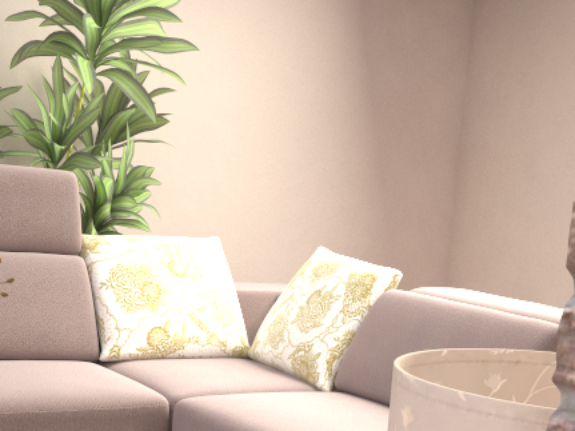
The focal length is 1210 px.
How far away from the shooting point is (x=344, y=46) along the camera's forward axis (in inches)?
215

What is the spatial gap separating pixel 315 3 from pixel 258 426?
109 inches

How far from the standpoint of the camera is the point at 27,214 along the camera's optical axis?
384cm

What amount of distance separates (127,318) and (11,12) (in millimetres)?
1482

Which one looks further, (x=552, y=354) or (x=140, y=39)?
(x=140, y=39)

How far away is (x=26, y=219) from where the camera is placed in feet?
12.6

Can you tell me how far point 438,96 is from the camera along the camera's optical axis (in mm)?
5738

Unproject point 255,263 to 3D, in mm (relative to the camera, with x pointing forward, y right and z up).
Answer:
(5314, -137, -212)

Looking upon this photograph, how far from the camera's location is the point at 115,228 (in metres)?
4.59

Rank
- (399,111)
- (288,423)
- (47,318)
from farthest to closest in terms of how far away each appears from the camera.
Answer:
(399,111), (47,318), (288,423)

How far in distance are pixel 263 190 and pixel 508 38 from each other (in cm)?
131

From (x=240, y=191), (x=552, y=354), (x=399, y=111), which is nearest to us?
(x=552, y=354)

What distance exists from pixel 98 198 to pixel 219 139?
943 mm

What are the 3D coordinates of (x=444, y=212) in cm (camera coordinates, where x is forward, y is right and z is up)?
(581, 75, 1)

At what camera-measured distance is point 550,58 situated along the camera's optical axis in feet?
17.4

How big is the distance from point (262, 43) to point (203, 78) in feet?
1.01

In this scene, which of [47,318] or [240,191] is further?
[240,191]

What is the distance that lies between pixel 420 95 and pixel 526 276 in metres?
0.98

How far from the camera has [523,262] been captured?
17.6 ft

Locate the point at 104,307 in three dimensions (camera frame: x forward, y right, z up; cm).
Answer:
(382, -56, -29)

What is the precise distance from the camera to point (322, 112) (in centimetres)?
543

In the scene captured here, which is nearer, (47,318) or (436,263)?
(47,318)

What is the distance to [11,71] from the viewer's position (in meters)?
4.75
